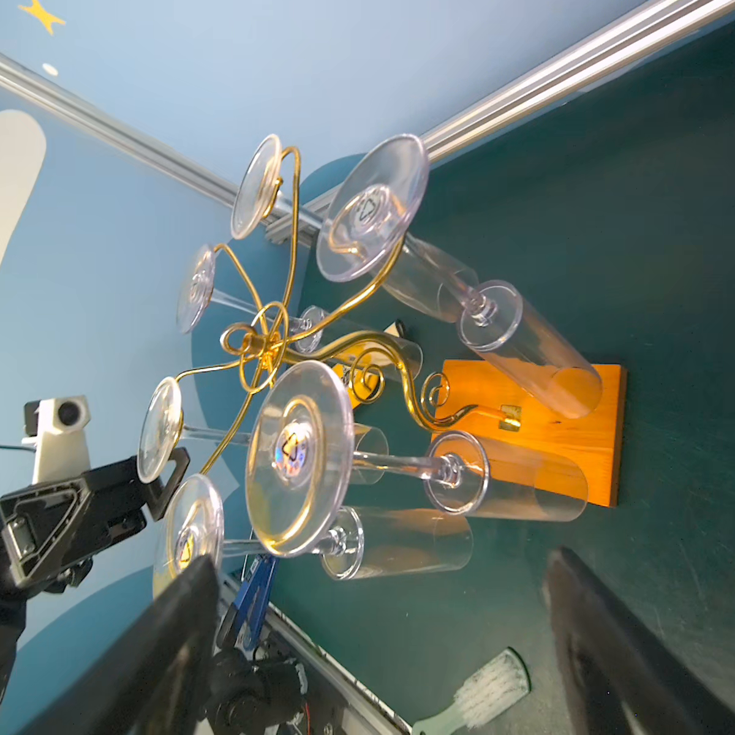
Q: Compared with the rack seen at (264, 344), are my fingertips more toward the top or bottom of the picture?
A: The fingertips are closer to the bottom edge than the rack seen at (264, 344).
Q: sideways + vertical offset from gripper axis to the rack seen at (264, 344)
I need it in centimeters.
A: It's 6.9 centimetres to the left and 2.9 centimetres down.
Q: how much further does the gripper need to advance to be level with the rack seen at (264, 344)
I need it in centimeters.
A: Roughly 17.0 centimetres.
